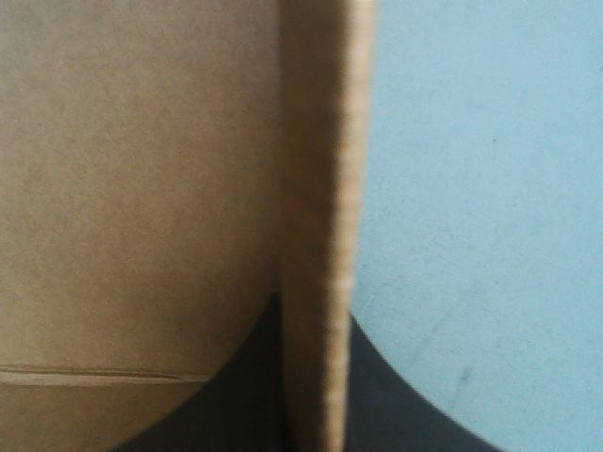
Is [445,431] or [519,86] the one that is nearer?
[445,431]

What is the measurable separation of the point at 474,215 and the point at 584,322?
9.6 centimetres

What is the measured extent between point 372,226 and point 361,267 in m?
0.03

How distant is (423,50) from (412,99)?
0.03 meters

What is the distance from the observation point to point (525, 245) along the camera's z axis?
0.971ft

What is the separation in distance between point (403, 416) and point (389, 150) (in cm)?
24.0

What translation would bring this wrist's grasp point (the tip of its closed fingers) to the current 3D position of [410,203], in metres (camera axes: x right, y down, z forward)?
(0.068, -0.032, 0.171)

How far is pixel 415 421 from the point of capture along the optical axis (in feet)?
0.22

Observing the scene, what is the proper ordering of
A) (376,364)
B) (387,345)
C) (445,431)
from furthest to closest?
(387,345)
(376,364)
(445,431)

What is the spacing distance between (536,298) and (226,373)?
267mm

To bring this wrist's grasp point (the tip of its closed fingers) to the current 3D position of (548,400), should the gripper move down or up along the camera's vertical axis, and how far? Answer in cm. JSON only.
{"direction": "down", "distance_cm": 8.9}

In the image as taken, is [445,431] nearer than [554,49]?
Yes

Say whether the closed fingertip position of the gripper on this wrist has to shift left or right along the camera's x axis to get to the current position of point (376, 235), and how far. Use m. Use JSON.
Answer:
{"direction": "right", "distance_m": 0.046}

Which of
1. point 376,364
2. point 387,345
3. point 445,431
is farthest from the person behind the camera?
point 387,345

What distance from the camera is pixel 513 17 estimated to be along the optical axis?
30.9cm

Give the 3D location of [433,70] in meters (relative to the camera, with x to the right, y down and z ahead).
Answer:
(0.086, -0.087, 0.302)

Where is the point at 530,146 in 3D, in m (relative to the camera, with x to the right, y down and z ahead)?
(0.148, -0.037, 0.302)

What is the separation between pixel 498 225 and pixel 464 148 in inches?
2.10

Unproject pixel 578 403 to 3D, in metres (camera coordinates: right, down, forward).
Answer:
(0.172, 0.123, 0.290)

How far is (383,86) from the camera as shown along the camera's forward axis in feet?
0.98

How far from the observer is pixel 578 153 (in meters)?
0.30

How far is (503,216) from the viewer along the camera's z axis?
0.973 ft

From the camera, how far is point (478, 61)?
0.30 m

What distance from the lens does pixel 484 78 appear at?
30.4 centimetres

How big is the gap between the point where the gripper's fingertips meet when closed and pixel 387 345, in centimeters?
17.9

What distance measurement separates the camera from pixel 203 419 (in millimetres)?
66
